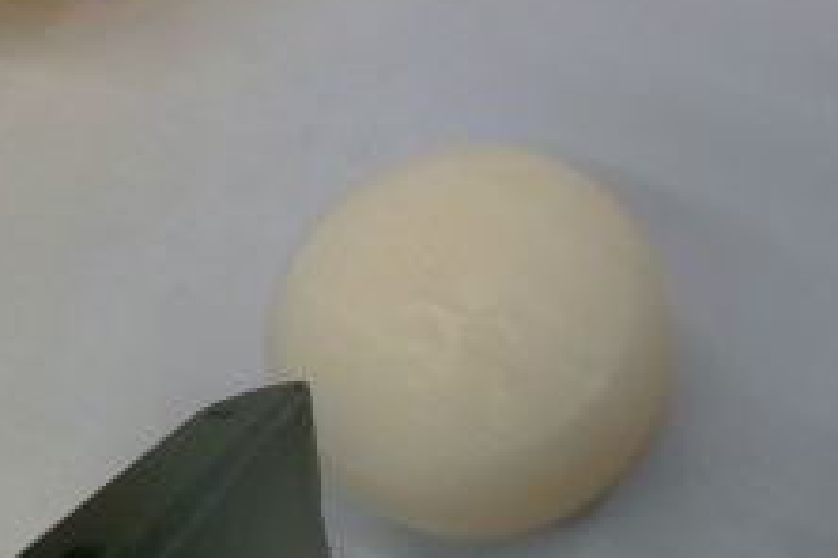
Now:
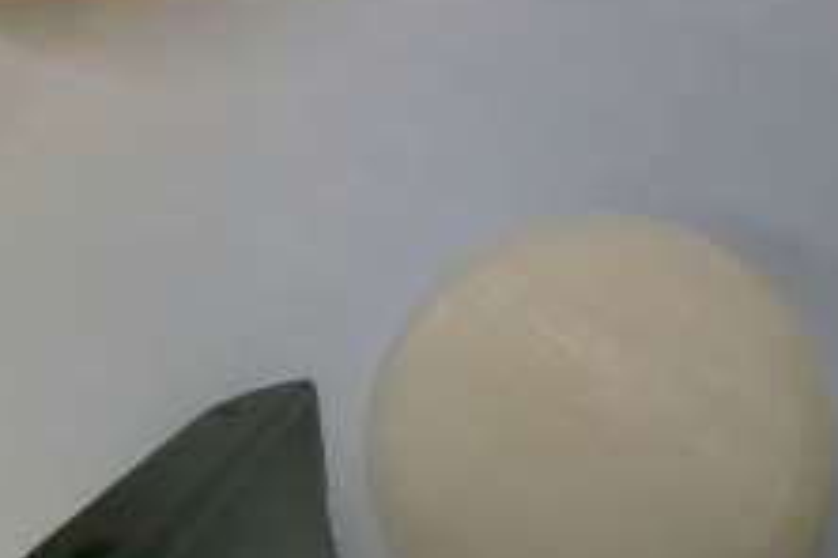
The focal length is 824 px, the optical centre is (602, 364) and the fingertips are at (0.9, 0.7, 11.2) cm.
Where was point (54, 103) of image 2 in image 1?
[17, 101]
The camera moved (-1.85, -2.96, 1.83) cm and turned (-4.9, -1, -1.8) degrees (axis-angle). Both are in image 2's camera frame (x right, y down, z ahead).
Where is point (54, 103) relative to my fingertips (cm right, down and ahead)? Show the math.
Match in image 1: (17, 101)
Lens distortion: small
Corrected for the turn = (17, 101) rotated by (4.9, 1, 1.8) degrees = (30, 6)
Shift in y = 6 - 103 = -97 px
Pixels from centre = 6 - 364 = -358 px
Depth = (focal length * move down - pixels from centre * move ahead) / shift = (824 * (-2.96) - (-358) * 1.83) / (-97) = (-2439.04 - (-655.14)) / (-97) = -1783.9 / (-97) = 18.4 cm
Right of the camera ~ -12.4 cm
Down from the camera ~ -5.9 cm
From the fingertips = (right, down, depth) - fingertips = (-12.4, -5.9, 18.4) - (0.9, 0.7, 11.2) = (-13.3, -6.6, 7.2) cm
Between the fingers? no
